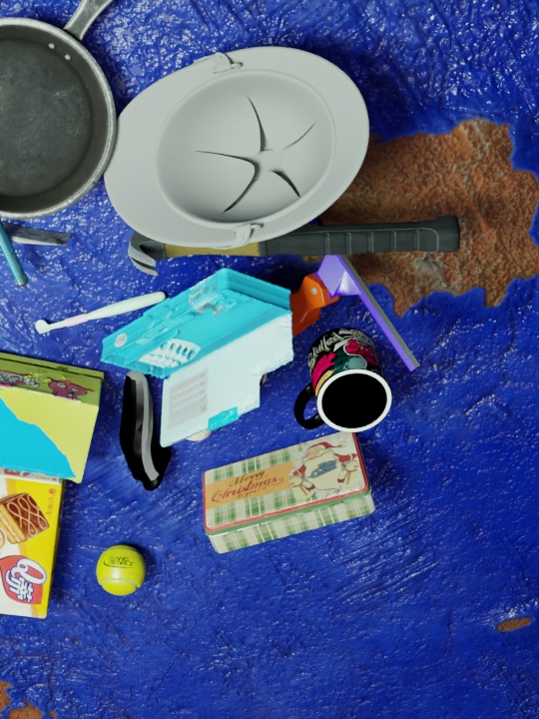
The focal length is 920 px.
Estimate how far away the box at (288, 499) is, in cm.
111.8
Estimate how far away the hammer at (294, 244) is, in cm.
92.1
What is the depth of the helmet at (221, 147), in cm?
91.7
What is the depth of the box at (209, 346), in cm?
96.7
